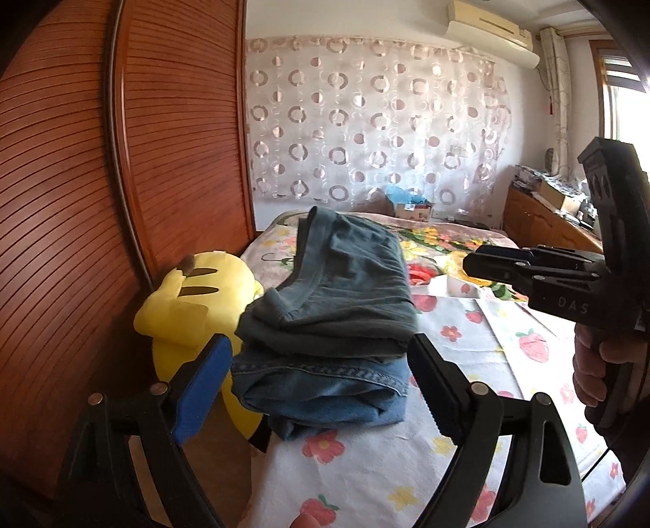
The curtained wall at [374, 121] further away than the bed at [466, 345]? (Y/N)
Y
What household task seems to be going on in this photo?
Folding and stacking clothes
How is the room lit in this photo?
The room is brightly lit, with strong daylight coming through the window on the right.
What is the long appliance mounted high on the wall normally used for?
Cooling or heating the room
